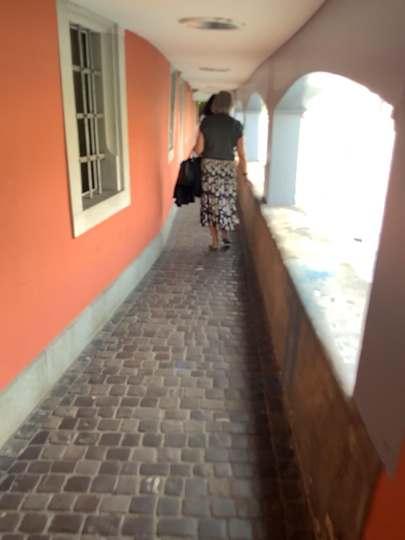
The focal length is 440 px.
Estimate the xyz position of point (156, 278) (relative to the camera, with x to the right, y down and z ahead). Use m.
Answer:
(-0.41, 0.13, 4.05)

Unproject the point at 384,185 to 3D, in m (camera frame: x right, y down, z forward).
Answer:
(0.49, -0.21, 1.19)

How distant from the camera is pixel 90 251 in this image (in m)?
2.87

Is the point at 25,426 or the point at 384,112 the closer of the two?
the point at 25,426

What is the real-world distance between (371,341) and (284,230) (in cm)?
223

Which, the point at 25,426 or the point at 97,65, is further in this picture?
the point at 97,65

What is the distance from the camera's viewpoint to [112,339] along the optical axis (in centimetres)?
294

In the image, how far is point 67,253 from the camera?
253 cm

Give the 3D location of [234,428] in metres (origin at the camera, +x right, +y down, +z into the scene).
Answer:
(0.16, 0.80, 2.17)

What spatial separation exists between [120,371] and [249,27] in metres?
2.28

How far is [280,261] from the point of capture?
9.84 ft

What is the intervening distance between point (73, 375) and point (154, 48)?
2713 mm

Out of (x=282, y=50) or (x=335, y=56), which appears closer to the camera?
(x=335, y=56)

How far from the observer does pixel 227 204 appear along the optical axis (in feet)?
15.2

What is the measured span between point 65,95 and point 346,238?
2049 mm

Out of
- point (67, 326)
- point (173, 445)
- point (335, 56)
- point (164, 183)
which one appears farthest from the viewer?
point (164, 183)

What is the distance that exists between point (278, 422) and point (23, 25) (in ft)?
7.08

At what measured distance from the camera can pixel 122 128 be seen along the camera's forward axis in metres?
3.21

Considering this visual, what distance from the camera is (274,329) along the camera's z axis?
2.93m

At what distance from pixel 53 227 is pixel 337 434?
1680mm

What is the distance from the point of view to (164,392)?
7.99ft

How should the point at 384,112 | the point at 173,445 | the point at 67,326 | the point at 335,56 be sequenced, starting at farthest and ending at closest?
1. the point at 67,326
2. the point at 384,112
3. the point at 173,445
4. the point at 335,56

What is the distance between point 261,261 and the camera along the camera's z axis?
10.8ft
